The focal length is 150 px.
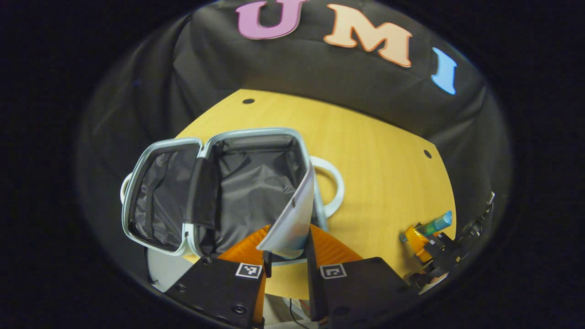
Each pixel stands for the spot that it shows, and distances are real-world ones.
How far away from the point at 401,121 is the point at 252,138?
0.63 m

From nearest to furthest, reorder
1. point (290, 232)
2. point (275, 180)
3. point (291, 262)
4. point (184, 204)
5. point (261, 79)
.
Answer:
point (290, 232), point (291, 262), point (184, 204), point (275, 180), point (261, 79)

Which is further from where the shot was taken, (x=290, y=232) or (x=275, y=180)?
(x=275, y=180)

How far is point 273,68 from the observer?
19.05 inches

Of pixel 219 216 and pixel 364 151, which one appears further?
pixel 364 151

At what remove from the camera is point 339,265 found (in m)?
0.06

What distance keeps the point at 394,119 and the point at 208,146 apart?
0.71 metres

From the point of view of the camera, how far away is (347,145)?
422mm

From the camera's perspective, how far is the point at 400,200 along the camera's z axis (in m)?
0.31

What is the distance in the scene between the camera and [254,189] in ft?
0.97

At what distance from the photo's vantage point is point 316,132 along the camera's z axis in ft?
1.47

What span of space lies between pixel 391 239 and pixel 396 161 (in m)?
0.29

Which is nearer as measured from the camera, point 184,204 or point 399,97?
point 184,204

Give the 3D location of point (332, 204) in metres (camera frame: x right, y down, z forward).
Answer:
(0.076, 0.080, 0.264)

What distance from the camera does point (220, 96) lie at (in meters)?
0.71

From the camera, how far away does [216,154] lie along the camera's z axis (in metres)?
0.32

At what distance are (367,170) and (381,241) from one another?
21.6cm

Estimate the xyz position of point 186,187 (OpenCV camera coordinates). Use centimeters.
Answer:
(-21.4, 4.7, 23.7)

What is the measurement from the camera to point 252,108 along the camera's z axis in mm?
516

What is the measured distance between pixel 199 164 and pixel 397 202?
0.48 metres

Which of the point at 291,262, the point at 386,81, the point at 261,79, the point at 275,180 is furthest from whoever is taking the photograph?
the point at 261,79

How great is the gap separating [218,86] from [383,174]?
3.003 ft

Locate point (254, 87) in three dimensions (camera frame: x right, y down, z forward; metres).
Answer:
(-0.190, -0.452, 0.608)
